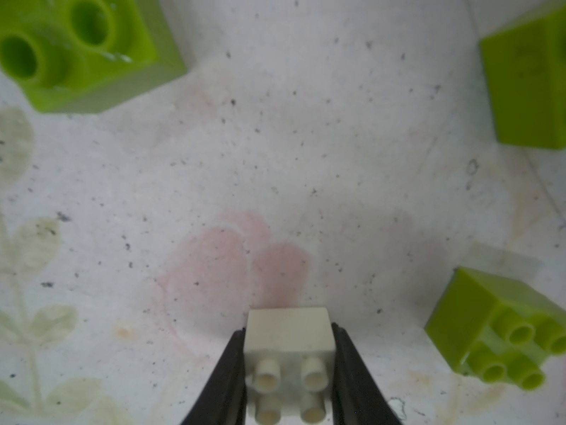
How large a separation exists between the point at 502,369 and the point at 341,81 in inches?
4.27

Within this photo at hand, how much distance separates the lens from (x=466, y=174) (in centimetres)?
8.3

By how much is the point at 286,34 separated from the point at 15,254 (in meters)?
0.12

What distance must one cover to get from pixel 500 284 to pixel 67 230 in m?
0.16

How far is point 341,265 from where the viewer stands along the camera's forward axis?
3.67 inches

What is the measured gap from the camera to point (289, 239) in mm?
89

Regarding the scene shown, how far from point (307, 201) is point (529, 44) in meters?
0.07

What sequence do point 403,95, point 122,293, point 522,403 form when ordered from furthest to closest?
point 522,403, point 122,293, point 403,95

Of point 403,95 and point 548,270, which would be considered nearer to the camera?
point 403,95

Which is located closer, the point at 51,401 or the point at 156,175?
the point at 156,175

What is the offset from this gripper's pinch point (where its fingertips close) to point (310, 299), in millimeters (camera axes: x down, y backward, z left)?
(-16, -2, -10)

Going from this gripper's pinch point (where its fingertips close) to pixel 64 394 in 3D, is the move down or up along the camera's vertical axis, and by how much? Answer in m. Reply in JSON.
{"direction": "down", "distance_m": 0.028}

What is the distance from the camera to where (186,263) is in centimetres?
9.1

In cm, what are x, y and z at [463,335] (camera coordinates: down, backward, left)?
(4.3, -8.8, -6.7)

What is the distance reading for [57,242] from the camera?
8.6 centimetres

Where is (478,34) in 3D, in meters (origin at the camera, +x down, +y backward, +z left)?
(-0.049, -0.069, -0.058)

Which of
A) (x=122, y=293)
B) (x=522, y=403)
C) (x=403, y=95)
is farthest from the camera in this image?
(x=522, y=403)

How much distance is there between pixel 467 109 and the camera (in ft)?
0.25

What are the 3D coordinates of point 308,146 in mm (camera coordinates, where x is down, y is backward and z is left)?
(-20, -78, -9)

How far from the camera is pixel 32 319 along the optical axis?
9.7 centimetres

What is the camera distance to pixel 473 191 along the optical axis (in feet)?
0.28

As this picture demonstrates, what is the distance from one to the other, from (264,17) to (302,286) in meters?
0.09

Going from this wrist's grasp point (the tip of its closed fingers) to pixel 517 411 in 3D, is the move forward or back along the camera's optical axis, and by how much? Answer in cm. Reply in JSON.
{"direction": "forward", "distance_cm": 3.1}

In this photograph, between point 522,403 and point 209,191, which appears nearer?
point 209,191

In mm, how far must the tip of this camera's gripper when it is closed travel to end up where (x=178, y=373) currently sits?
54

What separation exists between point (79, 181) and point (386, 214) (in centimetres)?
10.6

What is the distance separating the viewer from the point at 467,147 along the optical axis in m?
0.08
